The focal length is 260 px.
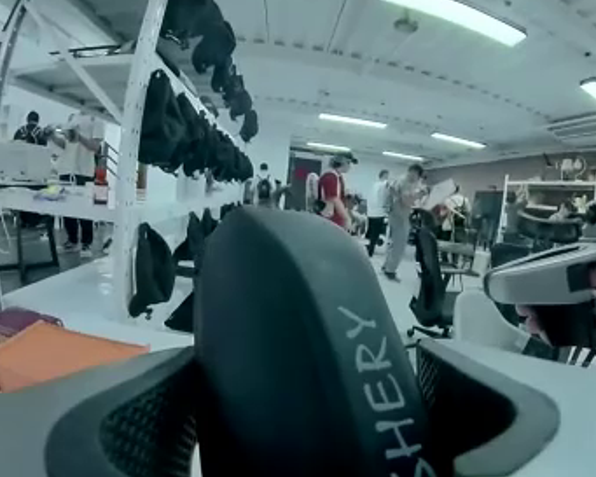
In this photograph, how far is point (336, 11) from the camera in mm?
1919

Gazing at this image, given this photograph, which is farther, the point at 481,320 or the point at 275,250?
the point at 481,320

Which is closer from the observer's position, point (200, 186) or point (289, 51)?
point (200, 186)

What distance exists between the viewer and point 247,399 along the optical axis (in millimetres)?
98

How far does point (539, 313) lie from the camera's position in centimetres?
16.9

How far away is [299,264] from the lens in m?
0.101

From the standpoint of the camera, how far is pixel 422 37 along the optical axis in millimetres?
2071

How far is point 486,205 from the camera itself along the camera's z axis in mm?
4289

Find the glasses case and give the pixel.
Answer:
(318, 425)

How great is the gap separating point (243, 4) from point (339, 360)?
9.534 feet

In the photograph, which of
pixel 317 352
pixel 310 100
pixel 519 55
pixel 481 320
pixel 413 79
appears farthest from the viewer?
pixel 310 100

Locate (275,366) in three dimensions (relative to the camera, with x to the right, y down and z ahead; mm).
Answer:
(-9, 48, 94)

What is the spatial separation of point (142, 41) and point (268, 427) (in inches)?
31.61

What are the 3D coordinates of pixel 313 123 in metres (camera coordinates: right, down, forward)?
(0.276, -2.072, 4.469)

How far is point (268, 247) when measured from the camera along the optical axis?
106mm

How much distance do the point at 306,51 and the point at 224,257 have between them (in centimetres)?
339.8

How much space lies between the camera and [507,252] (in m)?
1.077

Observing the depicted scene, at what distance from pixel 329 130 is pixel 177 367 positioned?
4872 mm
